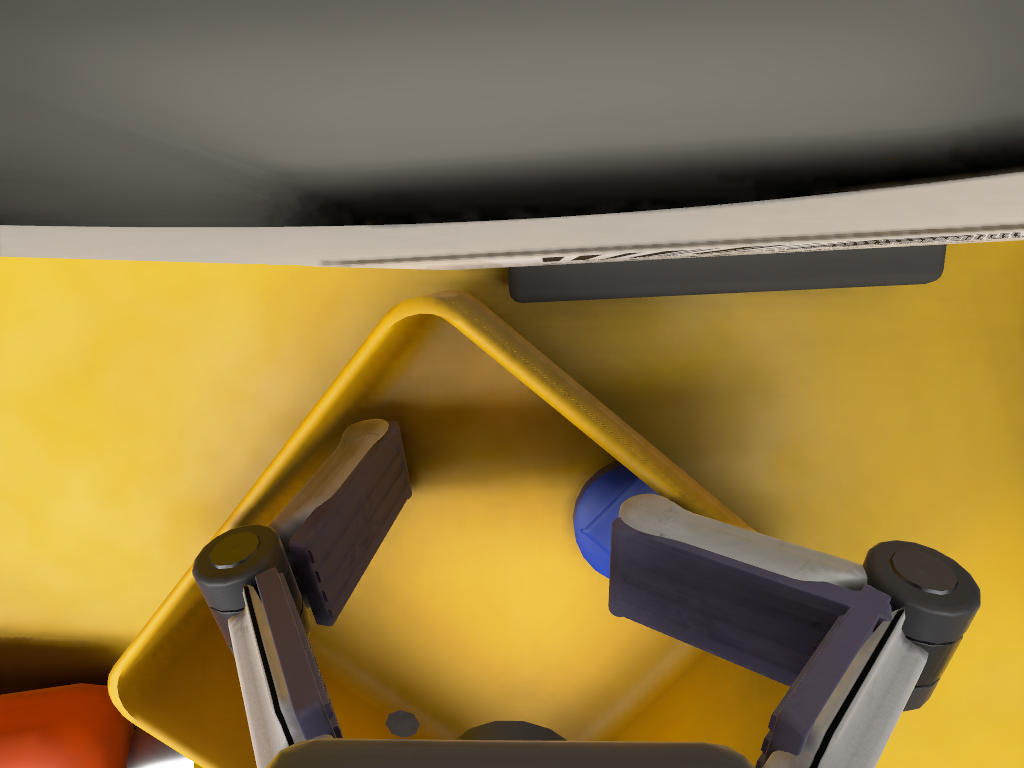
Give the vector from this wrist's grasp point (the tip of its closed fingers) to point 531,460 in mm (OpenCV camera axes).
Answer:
(0, 2, 10)

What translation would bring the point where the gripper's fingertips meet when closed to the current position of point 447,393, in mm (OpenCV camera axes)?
(-24, -17, 6)

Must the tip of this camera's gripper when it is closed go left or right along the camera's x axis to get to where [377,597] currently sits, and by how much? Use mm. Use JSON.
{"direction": "left", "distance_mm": 47}

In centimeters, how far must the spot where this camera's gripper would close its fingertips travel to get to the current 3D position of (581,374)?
2.8

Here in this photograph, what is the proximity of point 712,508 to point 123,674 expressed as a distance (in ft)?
0.448

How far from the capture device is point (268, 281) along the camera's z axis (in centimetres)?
14.5

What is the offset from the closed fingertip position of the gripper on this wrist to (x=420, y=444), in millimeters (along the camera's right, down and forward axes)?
(-32, -3, 9)

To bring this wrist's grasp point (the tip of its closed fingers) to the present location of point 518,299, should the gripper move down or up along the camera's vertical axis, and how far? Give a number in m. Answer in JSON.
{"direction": "up", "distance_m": 0.040}

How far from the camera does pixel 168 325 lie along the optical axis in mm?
150

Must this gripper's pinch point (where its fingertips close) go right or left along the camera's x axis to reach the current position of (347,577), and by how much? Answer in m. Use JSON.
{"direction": "left", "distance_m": 0.042}

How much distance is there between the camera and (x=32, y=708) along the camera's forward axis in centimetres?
15.5

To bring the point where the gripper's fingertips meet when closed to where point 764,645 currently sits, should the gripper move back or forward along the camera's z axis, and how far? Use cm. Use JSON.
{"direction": "back", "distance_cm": 4.6}

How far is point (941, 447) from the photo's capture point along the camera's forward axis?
5.62 inches

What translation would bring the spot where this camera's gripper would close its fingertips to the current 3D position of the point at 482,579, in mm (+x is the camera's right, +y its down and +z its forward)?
(-15, 38, 18)

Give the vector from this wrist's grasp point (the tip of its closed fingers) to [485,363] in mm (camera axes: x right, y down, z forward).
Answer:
(-13, -26, 4)

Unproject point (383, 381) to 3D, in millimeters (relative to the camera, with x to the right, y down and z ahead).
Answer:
(-35, -1, 139)

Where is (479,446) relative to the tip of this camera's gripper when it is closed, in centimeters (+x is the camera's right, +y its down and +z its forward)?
(-1.5, -0.2, 0.9)

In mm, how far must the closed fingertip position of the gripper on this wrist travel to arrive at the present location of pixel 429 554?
46

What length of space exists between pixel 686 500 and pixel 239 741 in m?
0.122

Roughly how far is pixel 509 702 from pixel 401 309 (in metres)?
0.134
